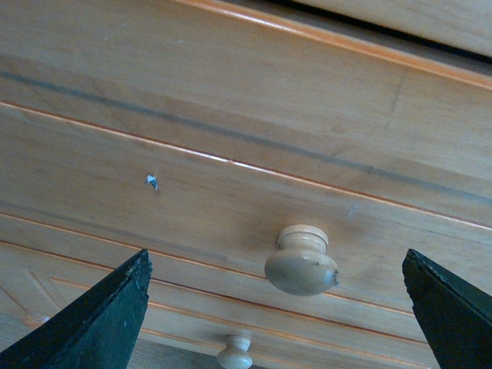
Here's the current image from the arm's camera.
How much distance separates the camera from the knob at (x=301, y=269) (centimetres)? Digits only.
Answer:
10.1
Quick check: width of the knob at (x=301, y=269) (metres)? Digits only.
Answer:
0.022
